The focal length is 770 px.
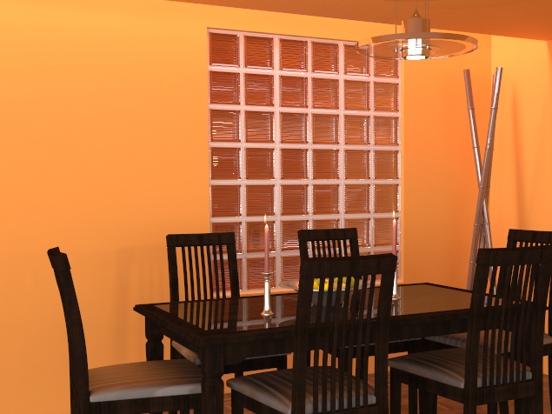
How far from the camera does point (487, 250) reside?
7.22ft

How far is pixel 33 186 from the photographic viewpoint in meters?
3.28

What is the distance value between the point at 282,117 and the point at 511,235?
125 centimetres

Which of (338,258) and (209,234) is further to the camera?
(209,234)

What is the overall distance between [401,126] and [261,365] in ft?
5.91

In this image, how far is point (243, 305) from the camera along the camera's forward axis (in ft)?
8.68

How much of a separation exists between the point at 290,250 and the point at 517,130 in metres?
1.41

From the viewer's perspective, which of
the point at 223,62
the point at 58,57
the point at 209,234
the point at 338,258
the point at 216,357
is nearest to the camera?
the point at 338,258

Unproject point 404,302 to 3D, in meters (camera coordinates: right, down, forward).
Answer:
(0.45, 0.33, 2.68)

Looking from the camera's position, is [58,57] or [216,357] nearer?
[216,357]

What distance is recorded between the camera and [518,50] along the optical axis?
4095 mm

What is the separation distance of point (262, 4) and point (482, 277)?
152cm

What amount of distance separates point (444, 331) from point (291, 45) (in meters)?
1.83

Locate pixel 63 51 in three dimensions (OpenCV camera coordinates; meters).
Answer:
(-0.89, -0.65, 3.32)

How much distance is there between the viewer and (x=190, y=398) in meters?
2.28

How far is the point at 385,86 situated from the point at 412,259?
0.93m

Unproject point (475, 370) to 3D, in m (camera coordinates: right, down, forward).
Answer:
(0.59, 0.49, 2.25)

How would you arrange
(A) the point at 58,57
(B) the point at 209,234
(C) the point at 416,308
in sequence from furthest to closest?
(A) the point at 58,57 > (B) the point at 209,234 > (C) the point at 416,308

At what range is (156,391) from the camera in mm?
2236

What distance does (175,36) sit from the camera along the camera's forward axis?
3525mm

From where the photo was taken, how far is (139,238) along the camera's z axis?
137 inches

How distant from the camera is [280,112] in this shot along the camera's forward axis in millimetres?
3763

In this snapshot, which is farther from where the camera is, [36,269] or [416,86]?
[416,86]
